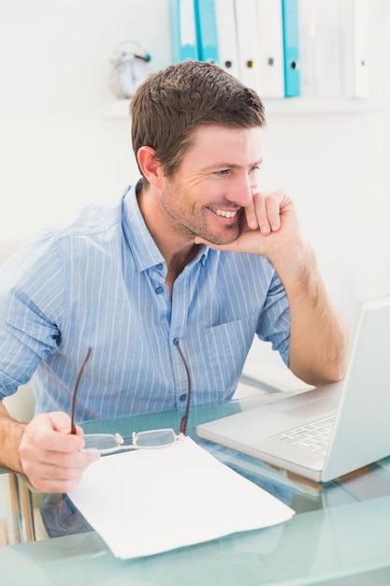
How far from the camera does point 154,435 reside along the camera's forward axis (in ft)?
3.32

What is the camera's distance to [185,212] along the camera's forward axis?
5.02 feet

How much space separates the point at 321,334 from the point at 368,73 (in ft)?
5.44

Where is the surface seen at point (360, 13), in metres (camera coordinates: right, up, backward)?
(0.60, 1.02, -2.60)

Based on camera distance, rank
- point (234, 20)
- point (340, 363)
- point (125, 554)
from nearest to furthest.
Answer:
point (125, 554) < point (340, 363) < point (234, 20)

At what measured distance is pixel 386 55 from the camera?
2938mm

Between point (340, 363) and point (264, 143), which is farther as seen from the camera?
point (264, 143)

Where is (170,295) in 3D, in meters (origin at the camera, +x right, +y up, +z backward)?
(-0.05, 0.00, -1.52)

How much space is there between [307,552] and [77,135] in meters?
2.00

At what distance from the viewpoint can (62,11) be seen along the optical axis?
2.42m

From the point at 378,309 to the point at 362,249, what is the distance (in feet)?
7.46

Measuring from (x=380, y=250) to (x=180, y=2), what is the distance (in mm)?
1420

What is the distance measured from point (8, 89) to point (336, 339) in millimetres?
1475

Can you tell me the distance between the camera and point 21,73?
2395 mm

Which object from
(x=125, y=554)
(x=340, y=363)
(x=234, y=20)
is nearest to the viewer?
(x=125, y=554)

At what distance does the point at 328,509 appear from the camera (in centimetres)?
88

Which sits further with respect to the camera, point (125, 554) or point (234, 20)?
point (234, 20)

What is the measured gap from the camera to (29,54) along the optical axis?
2.39 meters

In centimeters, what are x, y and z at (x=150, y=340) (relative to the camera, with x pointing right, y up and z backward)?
(-9, -10, -148)

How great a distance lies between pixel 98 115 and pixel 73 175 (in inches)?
9.0

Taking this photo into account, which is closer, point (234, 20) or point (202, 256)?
point (202, 256)

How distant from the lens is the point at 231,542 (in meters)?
0.79

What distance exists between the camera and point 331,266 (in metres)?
3.01
